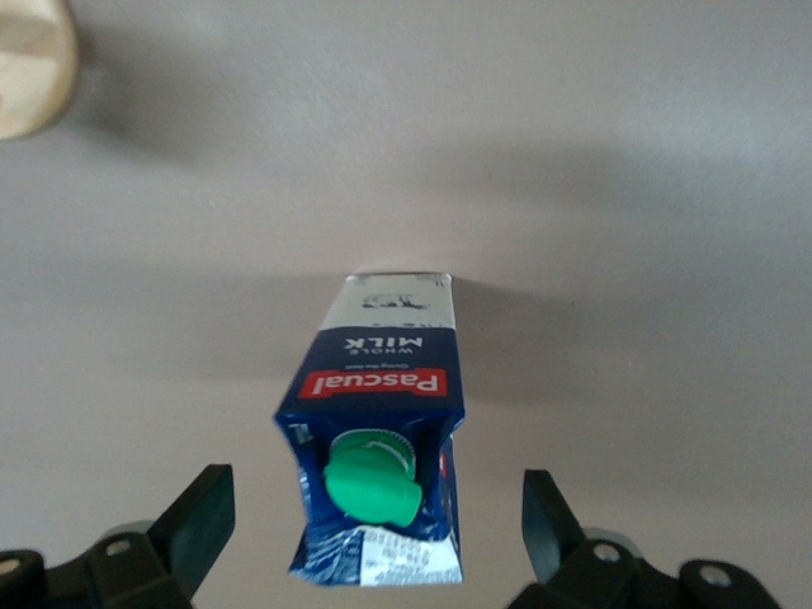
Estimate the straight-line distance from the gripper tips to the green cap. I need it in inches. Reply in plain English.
Distance from the claw tips to the green cap is estimated at 0.4 inches.

